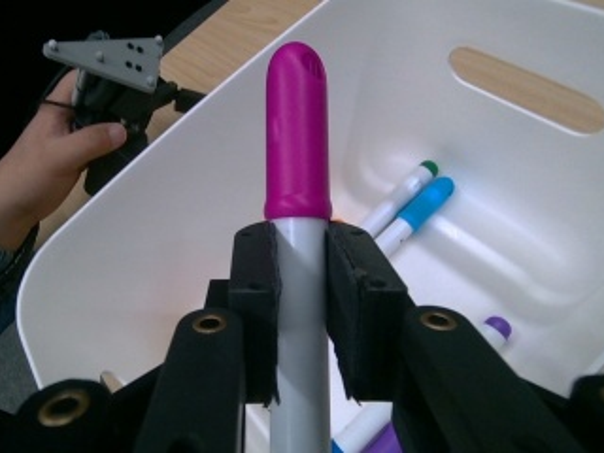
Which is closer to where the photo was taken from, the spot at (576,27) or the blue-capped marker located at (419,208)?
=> the spot at (576,27)
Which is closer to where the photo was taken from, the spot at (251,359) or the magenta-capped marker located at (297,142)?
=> the spot at (251,359)
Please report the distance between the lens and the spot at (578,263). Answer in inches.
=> I'd estimate 10.2 inches.
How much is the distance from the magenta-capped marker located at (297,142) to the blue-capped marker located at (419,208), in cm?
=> About 21.4 centimetres.
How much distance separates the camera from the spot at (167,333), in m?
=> Approximately 0.265 metres.
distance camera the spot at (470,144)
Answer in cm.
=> Roughly 27.3 centimetres from the viewpoint.
